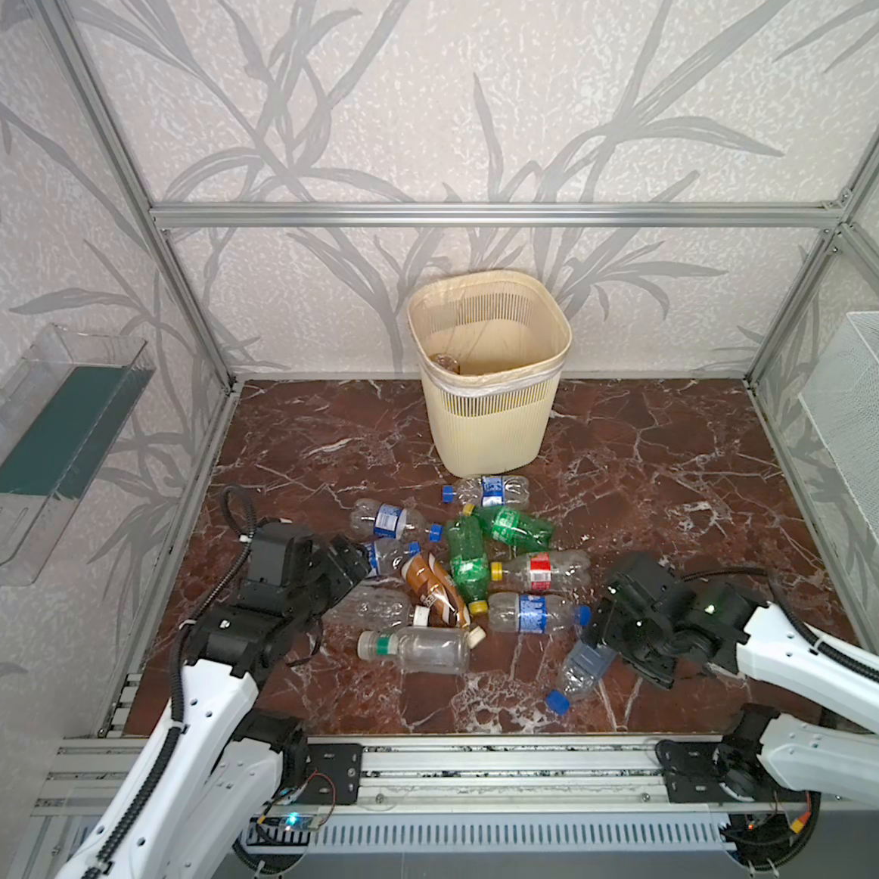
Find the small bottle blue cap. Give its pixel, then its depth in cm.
(482, 491), 101.0 cm
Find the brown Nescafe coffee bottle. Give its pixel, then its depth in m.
(427, 571), 0.883 m
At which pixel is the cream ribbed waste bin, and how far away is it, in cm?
(492, 348), 110.5 cm
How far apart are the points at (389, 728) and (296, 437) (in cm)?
58.8
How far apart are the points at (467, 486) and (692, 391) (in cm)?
56.5
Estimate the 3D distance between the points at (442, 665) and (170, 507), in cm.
61.1
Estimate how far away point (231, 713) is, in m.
0.503
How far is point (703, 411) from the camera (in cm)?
118.5
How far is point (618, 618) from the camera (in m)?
0.732
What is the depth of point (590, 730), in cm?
79.1
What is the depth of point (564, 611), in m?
0.854
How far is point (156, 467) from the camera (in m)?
1.025
